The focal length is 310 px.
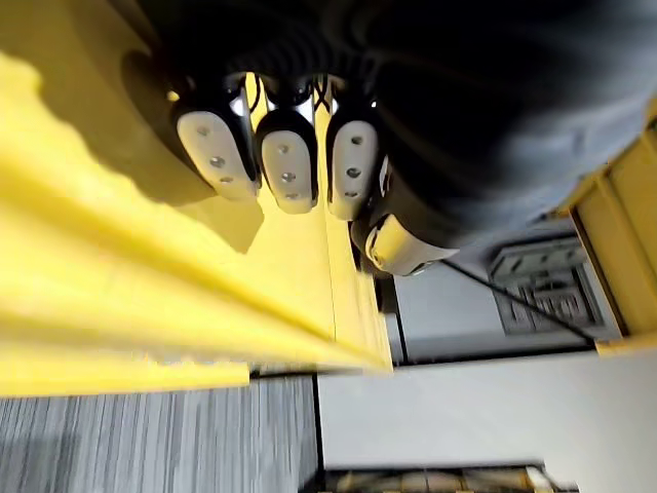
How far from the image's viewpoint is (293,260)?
0.17 metres

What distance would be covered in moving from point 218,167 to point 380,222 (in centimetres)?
5.0

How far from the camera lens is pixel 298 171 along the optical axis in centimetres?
9.3

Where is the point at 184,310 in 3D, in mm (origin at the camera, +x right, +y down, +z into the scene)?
(-47, 17, 94)

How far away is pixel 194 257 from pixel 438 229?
0.238 ft

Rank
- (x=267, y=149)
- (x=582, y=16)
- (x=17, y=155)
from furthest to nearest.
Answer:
(x=267, y=149) > (x=17, y=155) > (x=582, y=16)

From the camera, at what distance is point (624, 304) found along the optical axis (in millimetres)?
770

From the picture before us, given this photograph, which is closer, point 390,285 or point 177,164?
point 177,164

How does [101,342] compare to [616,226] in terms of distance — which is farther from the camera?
[616,226]

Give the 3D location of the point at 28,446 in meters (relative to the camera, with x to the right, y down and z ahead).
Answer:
(-0.575, 0.353, 0.559)

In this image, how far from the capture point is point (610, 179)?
0.82 meters

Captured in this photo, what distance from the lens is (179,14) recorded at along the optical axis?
6.2cm

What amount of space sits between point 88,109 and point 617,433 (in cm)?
237.5

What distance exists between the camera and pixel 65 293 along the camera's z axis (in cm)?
6.3

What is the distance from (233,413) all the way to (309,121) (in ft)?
4.28

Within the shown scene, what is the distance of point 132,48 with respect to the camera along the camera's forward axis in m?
0.08

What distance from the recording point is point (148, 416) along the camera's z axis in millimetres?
826

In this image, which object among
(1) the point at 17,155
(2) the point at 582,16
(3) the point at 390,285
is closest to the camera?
(2) the point at 582,16

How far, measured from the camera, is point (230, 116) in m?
0.08

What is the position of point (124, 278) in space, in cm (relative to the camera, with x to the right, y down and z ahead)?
(-5.2, 0.6, 7.6)

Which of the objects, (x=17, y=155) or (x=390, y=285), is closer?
(x=17, y=155)

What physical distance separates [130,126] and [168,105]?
0.048ft

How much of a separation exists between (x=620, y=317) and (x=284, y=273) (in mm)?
977
